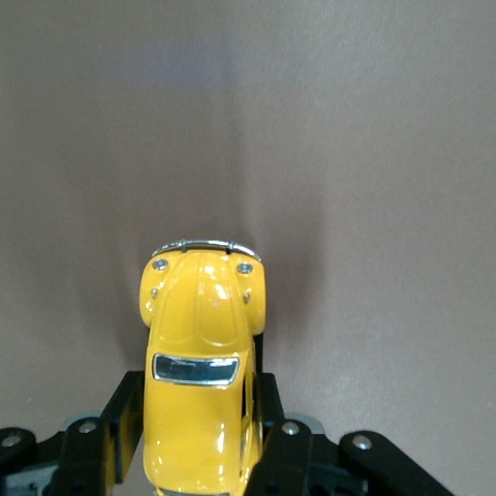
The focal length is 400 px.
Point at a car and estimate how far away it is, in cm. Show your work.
Position in the image: (202, 382)
Edges: (146, 367), (255, 367)
Span in pixels = 255 - 146 = 109 px
Real span ≈ 3.8 cm
Depth = focal length * real span / span in pixels = 400 * 3.8 / 109 = 13.9 cm
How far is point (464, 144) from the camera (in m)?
0.148
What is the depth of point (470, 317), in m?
0.158
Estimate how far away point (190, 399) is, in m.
0.133
